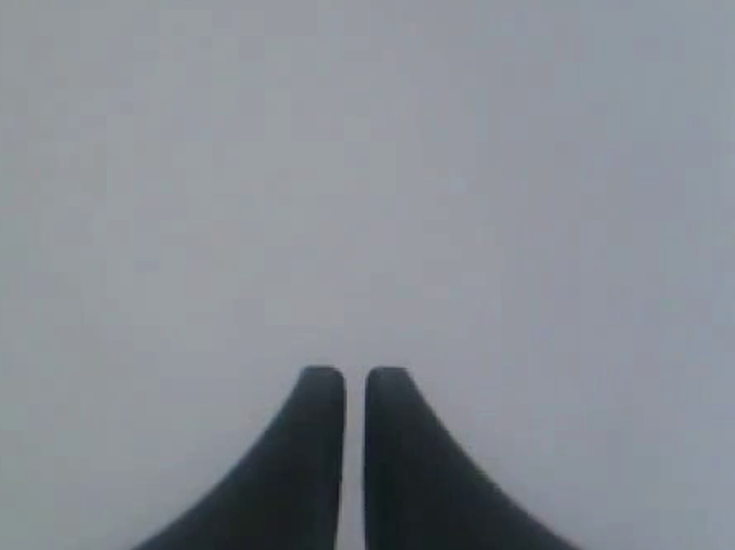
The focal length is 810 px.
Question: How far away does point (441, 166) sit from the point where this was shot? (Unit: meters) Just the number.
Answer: 0.312

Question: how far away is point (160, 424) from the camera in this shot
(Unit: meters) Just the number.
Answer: 0.318

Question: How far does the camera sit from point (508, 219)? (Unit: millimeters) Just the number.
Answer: 302

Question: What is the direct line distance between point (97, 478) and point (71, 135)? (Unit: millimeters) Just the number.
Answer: 144

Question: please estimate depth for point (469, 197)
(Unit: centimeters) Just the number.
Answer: 30.7

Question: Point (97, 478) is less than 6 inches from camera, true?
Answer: Nope

